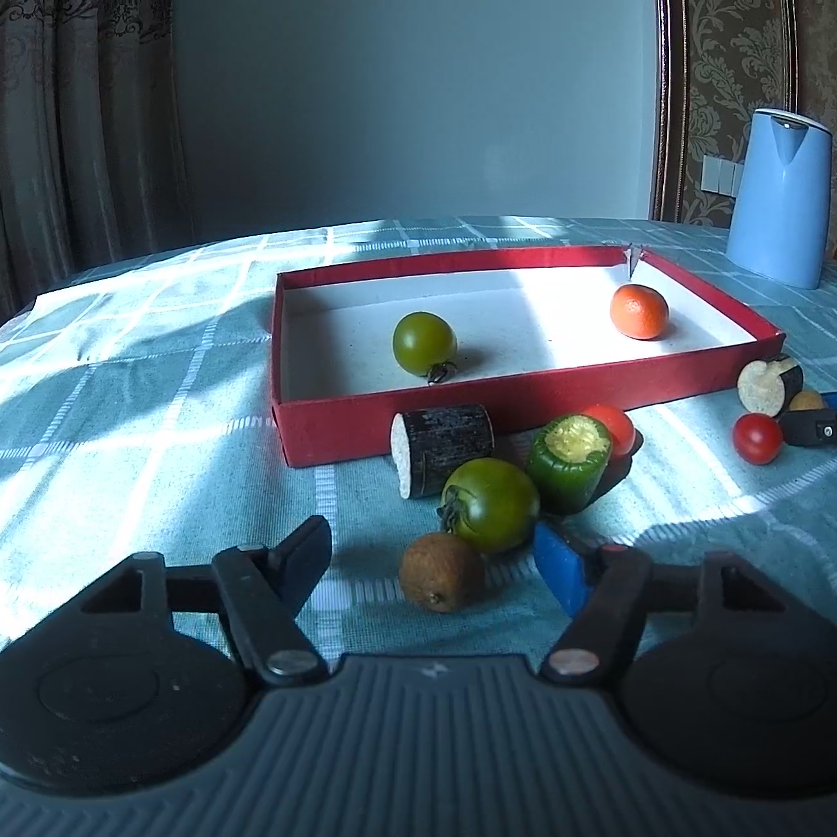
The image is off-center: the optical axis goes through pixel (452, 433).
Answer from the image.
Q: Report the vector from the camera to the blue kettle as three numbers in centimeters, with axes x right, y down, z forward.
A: 43.8, -27.1, 45.1
